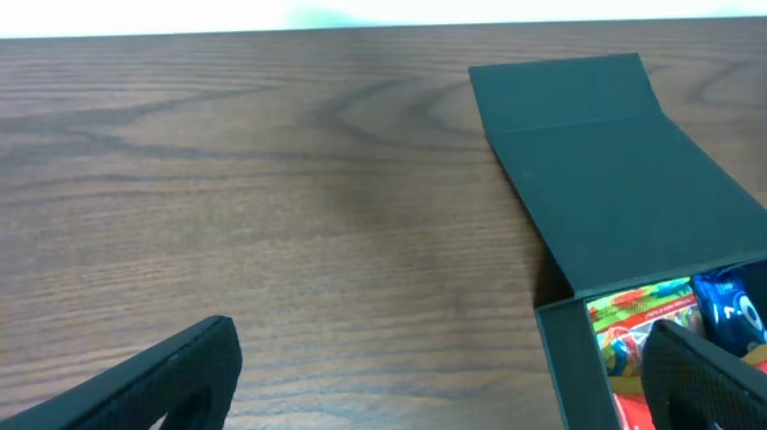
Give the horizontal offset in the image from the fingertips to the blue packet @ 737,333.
I'd say 24.1 centimeters to the right.

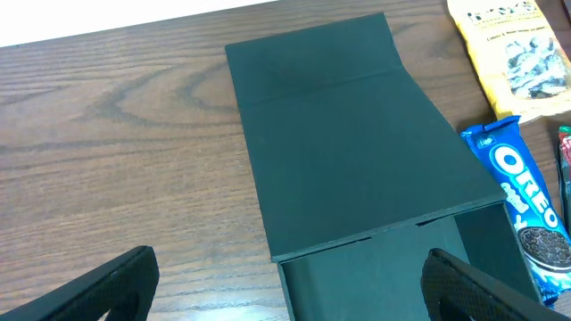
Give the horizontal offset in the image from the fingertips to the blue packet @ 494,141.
I'd say 21.5 centimeters to the right.

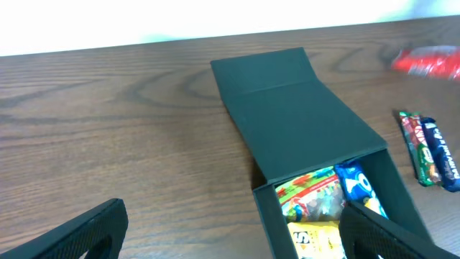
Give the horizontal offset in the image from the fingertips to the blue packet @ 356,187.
I'd say 19.2 centimeters to the right.

